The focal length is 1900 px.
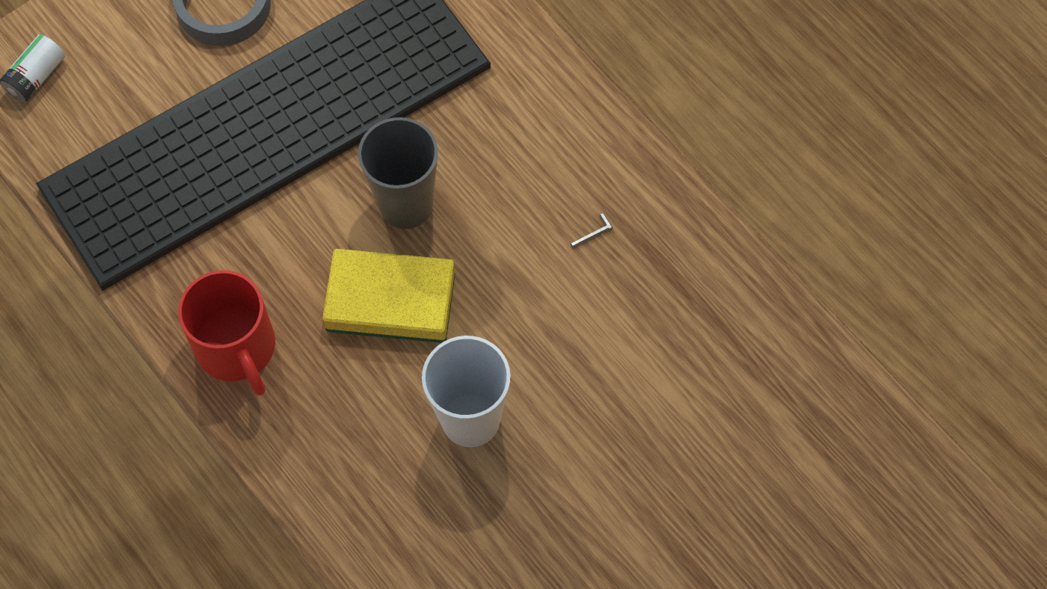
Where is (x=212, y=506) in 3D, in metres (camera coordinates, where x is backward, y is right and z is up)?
(-2.667, -0.437, -0.297)

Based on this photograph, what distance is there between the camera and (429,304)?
5.724ft

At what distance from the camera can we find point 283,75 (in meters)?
1.86

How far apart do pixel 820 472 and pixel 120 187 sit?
70.9 cm

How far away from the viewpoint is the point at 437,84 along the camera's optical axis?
1.85m

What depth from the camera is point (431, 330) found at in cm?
173.6

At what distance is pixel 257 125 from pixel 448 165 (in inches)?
7.43

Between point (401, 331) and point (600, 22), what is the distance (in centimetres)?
133.4

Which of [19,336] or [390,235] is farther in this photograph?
[19,336]

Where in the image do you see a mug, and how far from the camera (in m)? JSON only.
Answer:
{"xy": [225, 322], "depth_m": 1.767}

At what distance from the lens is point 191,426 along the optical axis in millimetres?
2715

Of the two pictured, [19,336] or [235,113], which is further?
[19,336]

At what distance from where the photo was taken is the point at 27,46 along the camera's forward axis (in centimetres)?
189.3

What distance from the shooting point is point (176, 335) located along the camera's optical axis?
1767mm

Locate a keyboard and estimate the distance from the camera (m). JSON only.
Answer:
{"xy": [257, 131], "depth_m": 1.832}

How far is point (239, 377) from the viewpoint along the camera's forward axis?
1.74 metres

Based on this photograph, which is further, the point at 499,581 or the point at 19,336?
the point at 19,336

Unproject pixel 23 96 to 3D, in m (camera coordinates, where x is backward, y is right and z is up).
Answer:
(-1.848, -0.486, 0.192)

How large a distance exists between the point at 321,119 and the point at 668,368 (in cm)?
41.4
